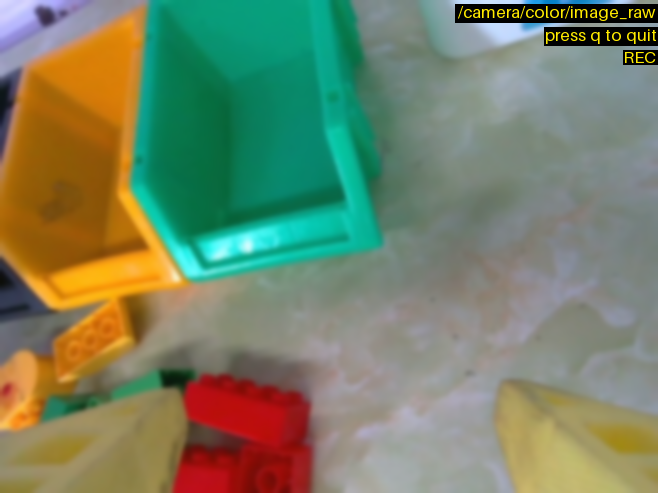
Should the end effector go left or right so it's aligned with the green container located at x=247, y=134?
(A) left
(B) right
(A) left
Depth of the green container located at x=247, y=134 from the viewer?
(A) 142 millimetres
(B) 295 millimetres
(B) 295 millimetres
